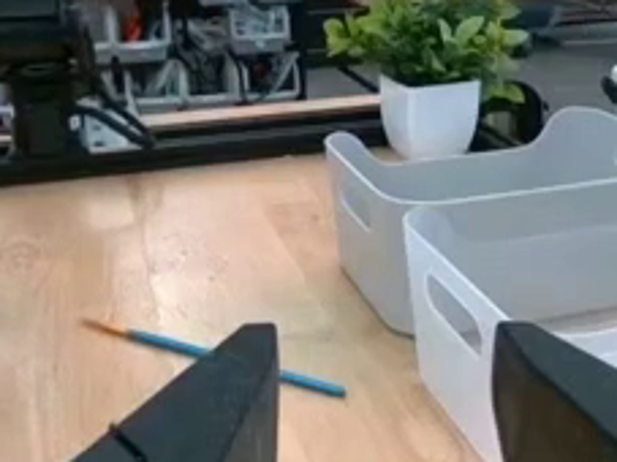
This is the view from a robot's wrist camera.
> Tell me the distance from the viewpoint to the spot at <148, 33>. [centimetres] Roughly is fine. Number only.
242
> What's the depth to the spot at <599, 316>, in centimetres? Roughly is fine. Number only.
48
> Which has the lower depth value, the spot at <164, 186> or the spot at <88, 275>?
spot at <88, 275>
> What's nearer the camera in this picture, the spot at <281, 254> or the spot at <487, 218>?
spot at <487, 218>
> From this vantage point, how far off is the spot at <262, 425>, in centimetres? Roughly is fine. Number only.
9
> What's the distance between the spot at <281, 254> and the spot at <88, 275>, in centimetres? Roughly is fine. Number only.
13
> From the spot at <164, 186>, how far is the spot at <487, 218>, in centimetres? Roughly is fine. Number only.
35
